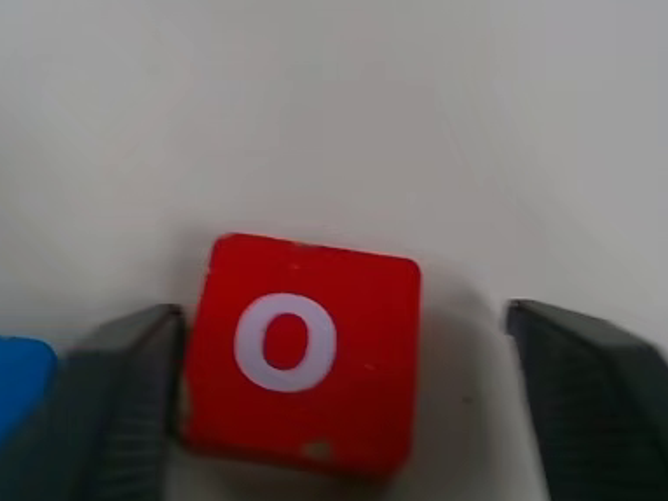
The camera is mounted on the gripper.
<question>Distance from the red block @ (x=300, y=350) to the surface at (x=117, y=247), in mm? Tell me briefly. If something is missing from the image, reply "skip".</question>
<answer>As the crow flies, the surface at (x=117, y=247) to the red block @ (x=300, y=350) is 35 mm.</answer>
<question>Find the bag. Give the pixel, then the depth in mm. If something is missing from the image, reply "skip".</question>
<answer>skip</answer>
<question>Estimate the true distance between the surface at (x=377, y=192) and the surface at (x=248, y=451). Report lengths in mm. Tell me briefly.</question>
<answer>A string stretched from the surface at (x=377, y=192) to the surface at (x=248, y=451) would measure 48 mm.</answer>
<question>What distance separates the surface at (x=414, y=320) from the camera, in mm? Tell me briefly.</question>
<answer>The surface at (x=414, y=320) has a depth from the camera of 96 mm.</answer>
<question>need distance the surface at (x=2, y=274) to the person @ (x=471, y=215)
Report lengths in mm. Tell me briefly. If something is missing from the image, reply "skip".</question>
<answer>skip</answer>
